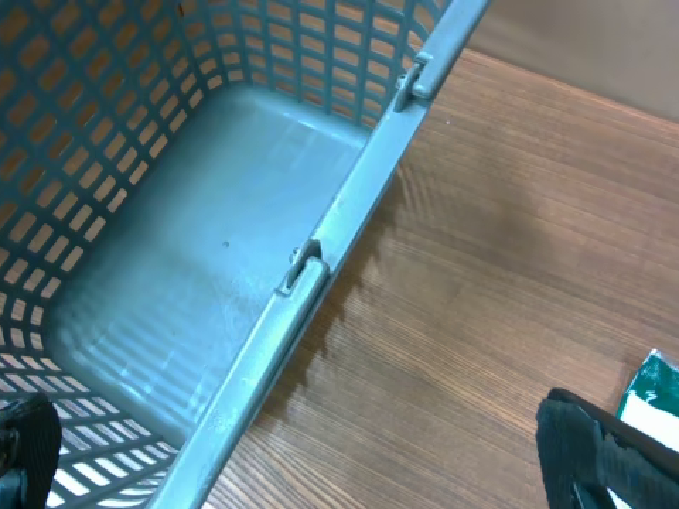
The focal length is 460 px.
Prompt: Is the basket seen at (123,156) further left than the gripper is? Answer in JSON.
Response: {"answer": true}

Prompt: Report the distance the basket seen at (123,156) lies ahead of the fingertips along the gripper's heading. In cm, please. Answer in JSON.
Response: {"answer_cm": 37.5}

